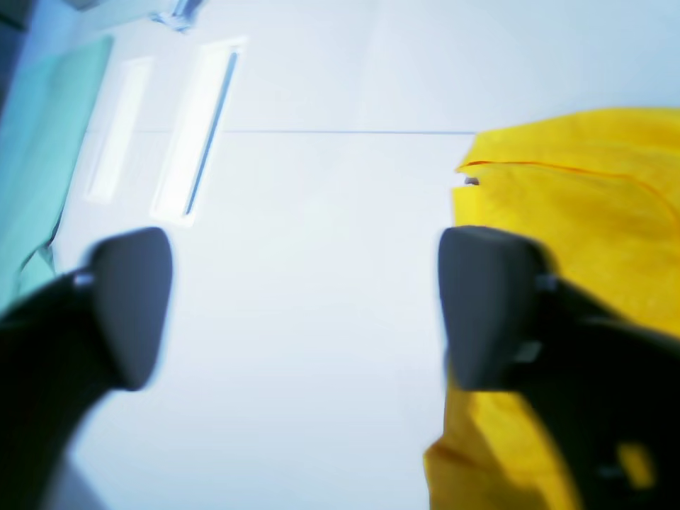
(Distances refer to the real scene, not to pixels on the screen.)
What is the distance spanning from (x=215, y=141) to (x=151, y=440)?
0.334m

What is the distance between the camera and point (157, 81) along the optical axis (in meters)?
0.516

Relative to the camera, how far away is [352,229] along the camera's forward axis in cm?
31.0

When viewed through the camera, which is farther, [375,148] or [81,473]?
[81,473]

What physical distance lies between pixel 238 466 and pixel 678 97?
0.394 m

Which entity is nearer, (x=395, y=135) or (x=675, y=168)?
(x=675, y=168)

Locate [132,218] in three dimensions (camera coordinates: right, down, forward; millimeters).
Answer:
(-276, -49, 492)

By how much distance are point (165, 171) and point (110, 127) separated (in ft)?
0.646

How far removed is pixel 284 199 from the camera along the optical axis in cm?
35.4

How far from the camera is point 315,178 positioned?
33.8 cm

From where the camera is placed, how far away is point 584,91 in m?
0.240

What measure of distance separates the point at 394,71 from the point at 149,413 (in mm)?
421

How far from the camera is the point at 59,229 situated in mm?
625

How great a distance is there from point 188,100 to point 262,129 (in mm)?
151

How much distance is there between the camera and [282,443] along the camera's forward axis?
0.309 m

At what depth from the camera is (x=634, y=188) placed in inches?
8.26

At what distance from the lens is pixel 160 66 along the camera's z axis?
0.518m

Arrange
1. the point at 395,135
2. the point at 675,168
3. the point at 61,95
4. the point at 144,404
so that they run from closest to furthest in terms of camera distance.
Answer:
the point at 675,168
the point at 395,135
the point at 144,404
the point at 61,95

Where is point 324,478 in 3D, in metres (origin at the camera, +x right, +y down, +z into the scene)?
(-0.012, 0.168, 0.286)

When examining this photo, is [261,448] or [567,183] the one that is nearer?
[567,183]

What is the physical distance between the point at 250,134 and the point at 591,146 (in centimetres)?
29.5

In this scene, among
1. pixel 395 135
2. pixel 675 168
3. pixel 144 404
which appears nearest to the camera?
pixel 675 168

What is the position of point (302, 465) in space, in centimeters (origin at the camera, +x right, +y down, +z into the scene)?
(-3.0, 16.4, 29.7)
